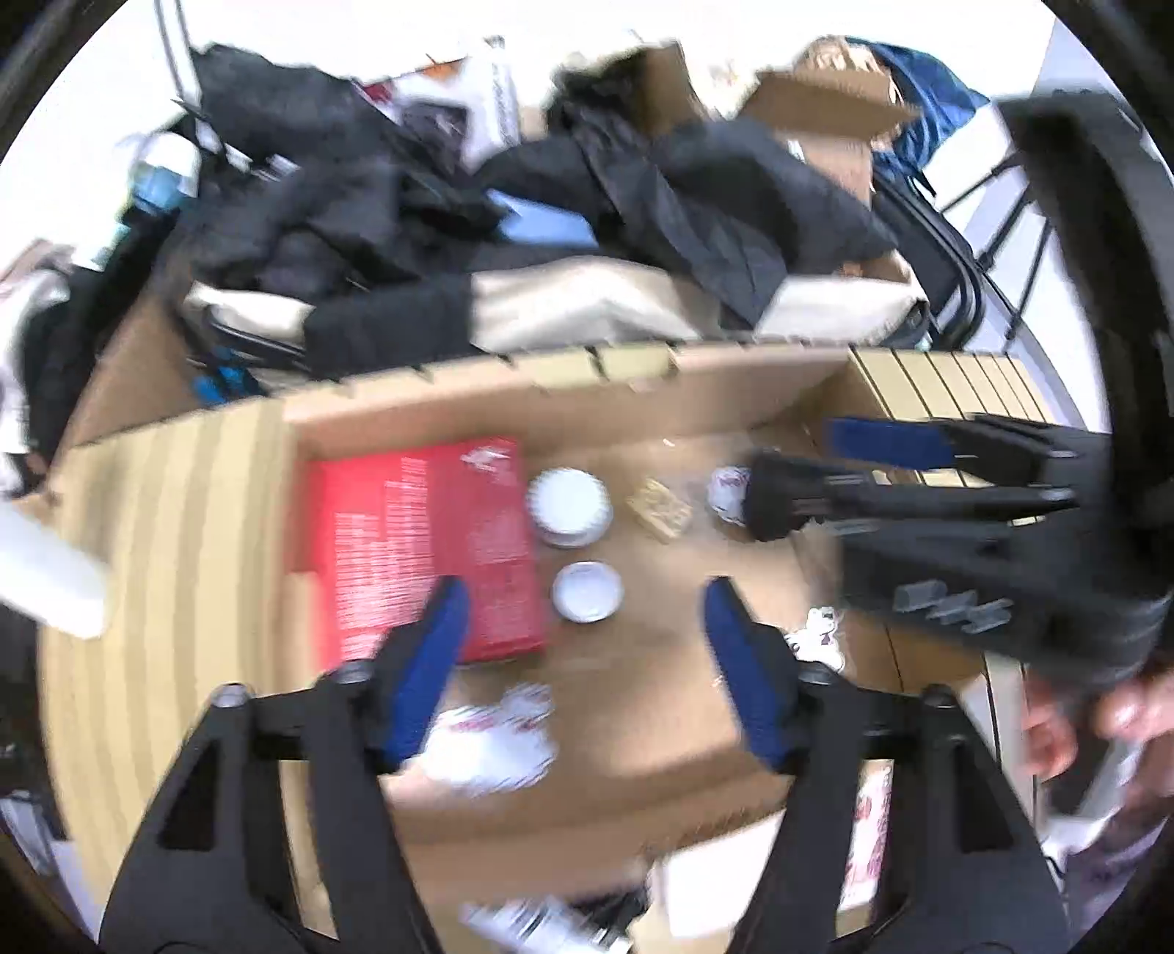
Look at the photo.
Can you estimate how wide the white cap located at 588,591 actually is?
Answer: The white cap located at 588,591: about 33 mm.
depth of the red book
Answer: Somewhere near 192 mm.
